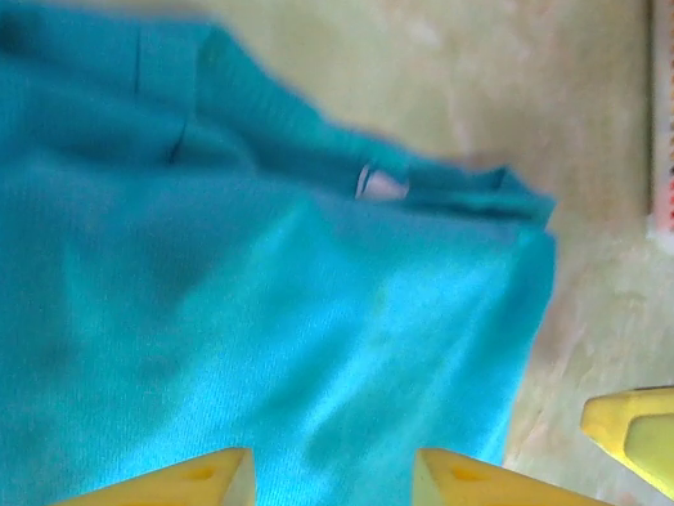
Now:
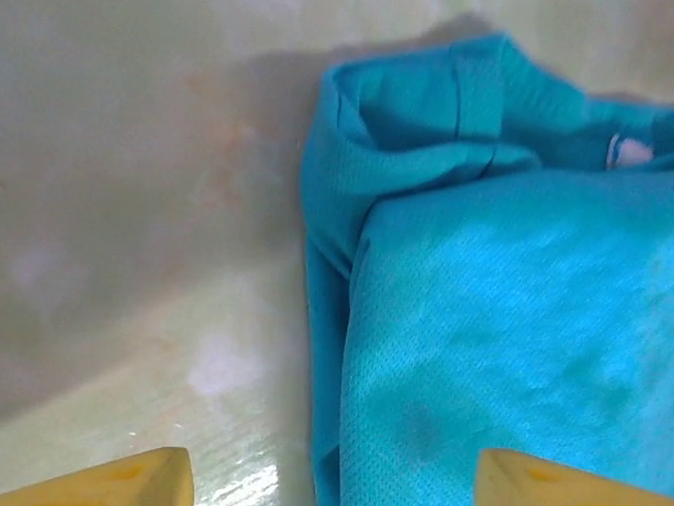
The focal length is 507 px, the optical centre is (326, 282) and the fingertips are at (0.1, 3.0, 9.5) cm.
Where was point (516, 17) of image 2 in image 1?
[243, 14]
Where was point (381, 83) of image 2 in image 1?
[29, 17]
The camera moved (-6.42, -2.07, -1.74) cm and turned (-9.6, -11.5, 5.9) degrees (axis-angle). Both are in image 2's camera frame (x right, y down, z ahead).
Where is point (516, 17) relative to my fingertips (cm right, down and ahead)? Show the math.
Match in image 1: (243, 14)
Lens distortion: small
Corrected for the turn = (243, 14) rotated by (9.6, 11.5, -5.9) degrees = (308, -94)
Shift in x = 308 − 516 = -208 px
Pixels from centre = 308 − 326 = -18 px
Depth = (focal length × move right − pixels from centre × move ahead) ÷ shift = (507 × (-6.42) − (-18) × (-1.74)) ÷ (-208) = (-3254.94 − 31.32) ÷ (-208) = -3286.26 ÷ (-208) = 15.8 cm
Right of the camera ≈ 6.0 cm
Down from the camera ≈ -8.4 cm
From the fingertips = (right, down, depth) − fingertips = (6.0, -8.4, 15.8) − (0.1, 3.0, 9.5) = (5.9, -11.4, 6.3) cm
Between the fingers? no
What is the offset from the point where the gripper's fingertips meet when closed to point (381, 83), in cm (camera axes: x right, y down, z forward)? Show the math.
Match in image 1: (29, 17)
Lens distortion: small
Corrected for the turn = (29, 17) rotated by (9.6, 11.5, -5.9) degrees = (103, -40)
Shift in x = 103 − 381 = -278 px
Pixels from centre = 103 − 326 = -223 px
Depth = (focal length × move right − pixels from centre × move ahead) ÷ shift = (507 × (-6.42) − (-223) × (-1.74)) ÷ (-278) = (-3254.94 − 388.02) ÷ (-278) = -3642.96 ÷ (-278) = 13.1 cm
Right of the camera = (x − centre x) × depth ÷ focal length = (381 − 326) × 13.1 ÷ 507 = 1.4 cm
Down from the camera = (y − centre y) × depth ÷ focal length = (83 − 282) × 13.1 ÷ 507 = -5.1 cm
From the fingertips = (right, down, depth) − fingertips = (1.4, -5.1, 13.1) − (0.1, 3.0, 9.5) = (1.3, -8.1, 3.6) cm
Between the fingers? no
